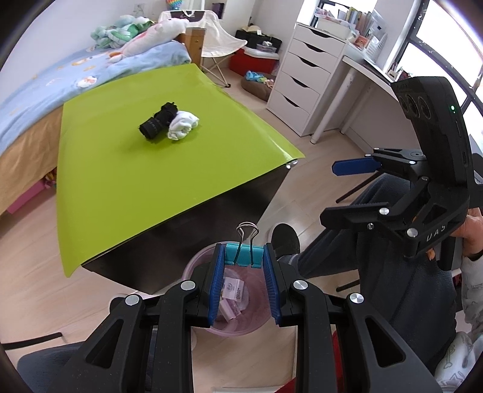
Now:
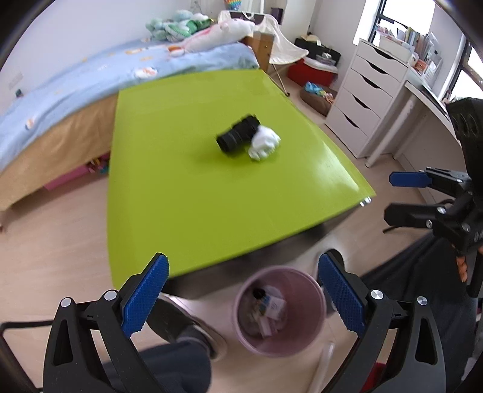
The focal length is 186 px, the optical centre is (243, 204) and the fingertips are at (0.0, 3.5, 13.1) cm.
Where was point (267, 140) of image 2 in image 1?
[182, 121]
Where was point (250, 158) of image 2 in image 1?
[169, 139]
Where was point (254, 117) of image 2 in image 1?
[172, 103]
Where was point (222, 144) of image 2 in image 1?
[144, 131]
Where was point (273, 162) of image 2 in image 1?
[192, 140]
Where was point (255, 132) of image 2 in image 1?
[174, 117]
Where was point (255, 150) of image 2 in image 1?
[172, 131]
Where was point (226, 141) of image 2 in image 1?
[147, 128]
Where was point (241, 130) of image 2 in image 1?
[161, 117]
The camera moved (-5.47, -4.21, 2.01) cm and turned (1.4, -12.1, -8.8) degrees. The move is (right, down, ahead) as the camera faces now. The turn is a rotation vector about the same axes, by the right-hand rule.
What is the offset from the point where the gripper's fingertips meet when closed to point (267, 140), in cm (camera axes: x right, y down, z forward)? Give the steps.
In image 1: (182, 121)
Lens distortion: too large to triangulate
Depth by eye ≈ 26.6 cm
Right of the camera ≈ 3.5 cm
Down from the camera ≈ -9.6 cm
From the fingertips = (right, down, depth) − fingertips = (3.5, -9.6, 26.6) − (0.0, 3.5, 13.1) = (3.5, -13.1, 13.5) cm
Between the fingers? no
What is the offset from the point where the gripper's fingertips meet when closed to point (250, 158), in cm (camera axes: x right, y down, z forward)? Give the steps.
In image 1: (169, 139)
Lens distortion: too large to triangulate
Depth by eye ≈ 30.1 cm
Right of the camera ≈ 1.1 cm
Down from the camera ≈ -7.6 cm
From the fingertips = (right, down, depth) − fingertips = (1.1, -7.6, 30.1) − (0.0, 3.5, 13.1) = (1.1, -11.1, 17.0) cm
Between the fingers? no
